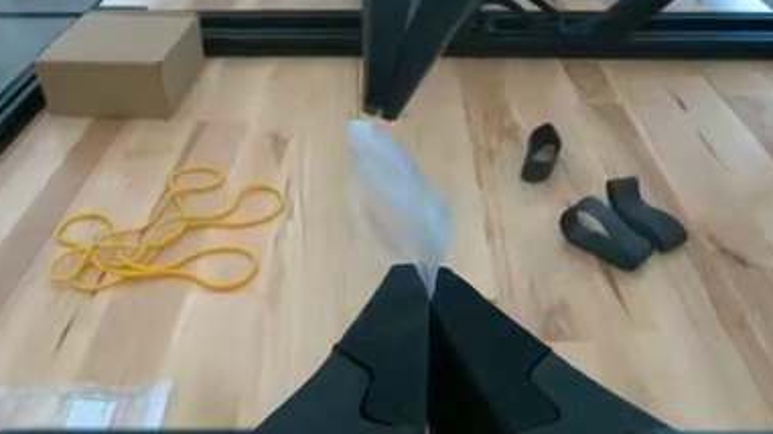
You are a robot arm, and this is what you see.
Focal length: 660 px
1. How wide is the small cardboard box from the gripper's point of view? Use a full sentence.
From the image, the width of the small cardboard box is estimated at 13.3 cm.
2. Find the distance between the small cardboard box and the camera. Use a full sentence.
The camera is separated from the small cardboard box by 51.5 cm.
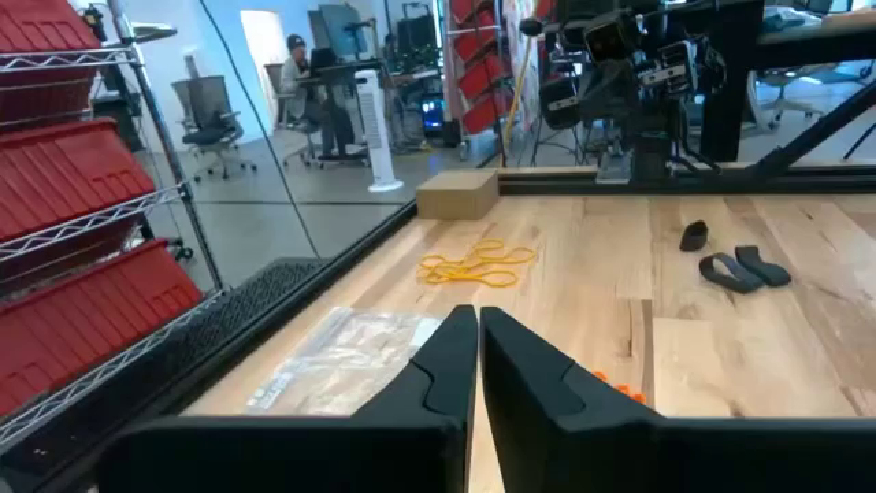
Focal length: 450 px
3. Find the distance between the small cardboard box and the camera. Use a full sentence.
The camera is separated from the small cardboard box by 68.3 cm.
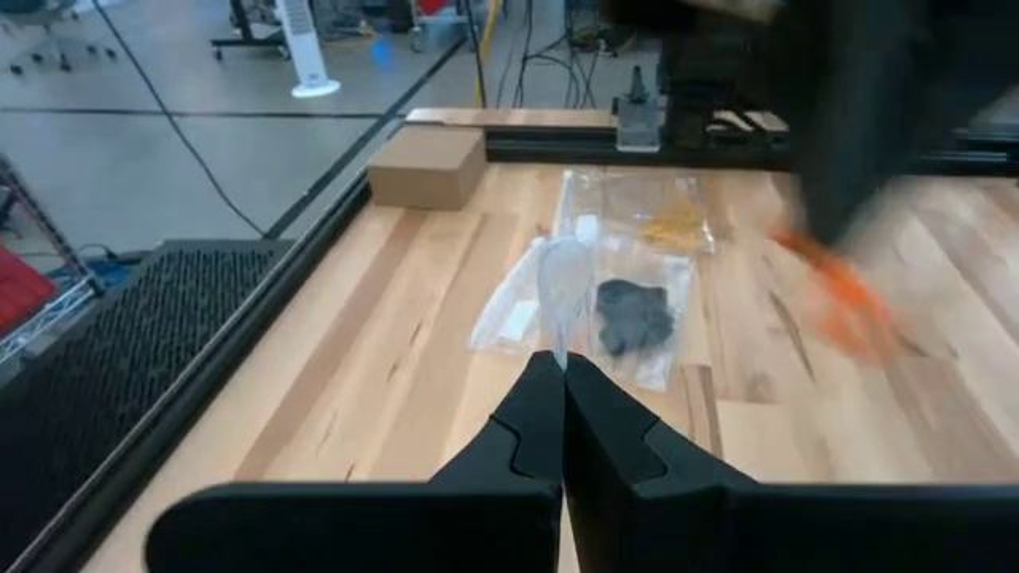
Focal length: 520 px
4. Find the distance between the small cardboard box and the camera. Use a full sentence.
The camera is separated from the small cardboard box by 54.9 cm.
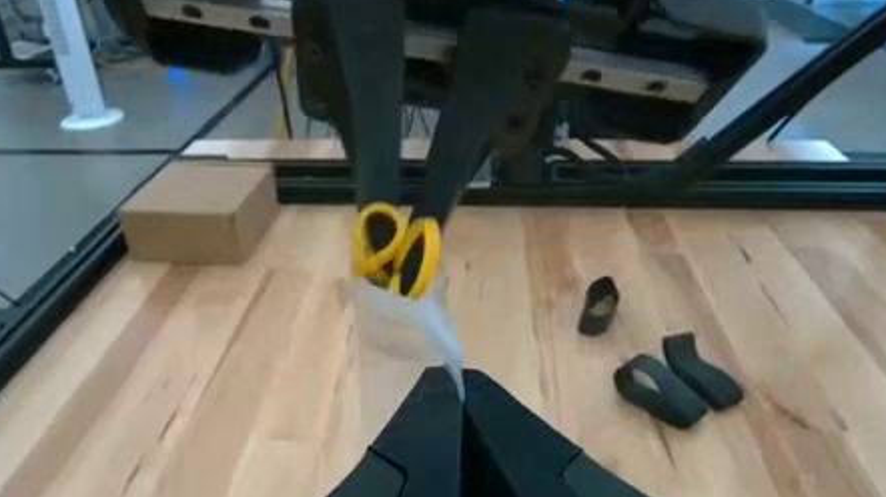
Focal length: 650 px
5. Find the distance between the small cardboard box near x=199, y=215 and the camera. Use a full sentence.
The camera is separated from the small cardboard box near x=199, y=215 by 54.0 cm.
